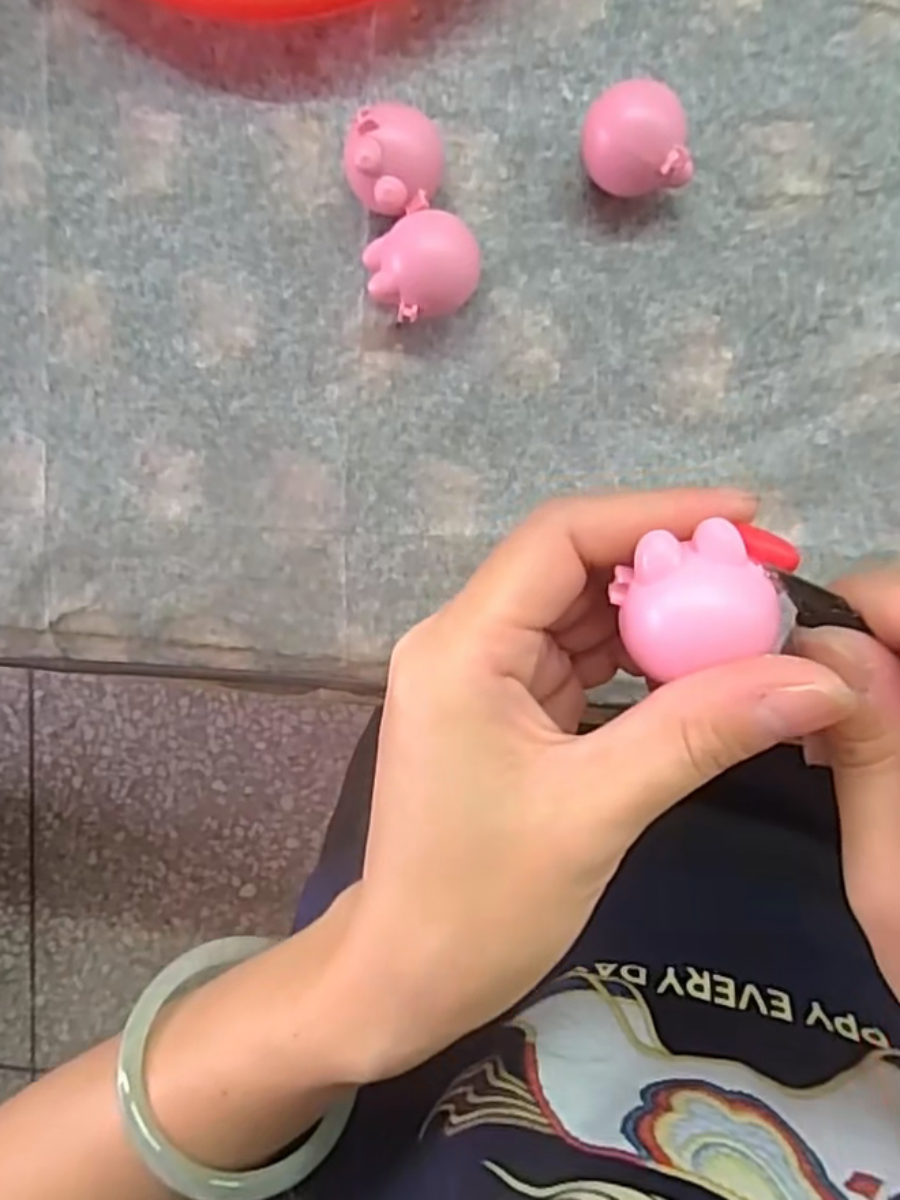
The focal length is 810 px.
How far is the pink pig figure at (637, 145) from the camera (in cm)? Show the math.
Edge pixels: (635, 78), (635, 198)
Real size ~ 3.5 cm
Size in pixels = 198 - 78 = 120 px
Depth = focal length * real size / size in pixels = 810 * 3.5 / 120 = 23.6 cm
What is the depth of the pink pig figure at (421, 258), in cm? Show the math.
Edge pixels: (363, 264), (480, 264)
Real size ~ 3.6 cm
Size in pixels = 480 - 363 = 117 px
Depth = focal length * real size / size in pixels = 810 * 3.6 / 117 = 24.9 cm
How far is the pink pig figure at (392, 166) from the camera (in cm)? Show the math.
Edge pixels: (392, 102), (392, 217)
Real size ~ 3.4 cm
Size in pixels = 217 - 102 = 115 px
Depth = focal length * real size / size in pixels = 810 * 3.4 / 115 = 23.9 cm
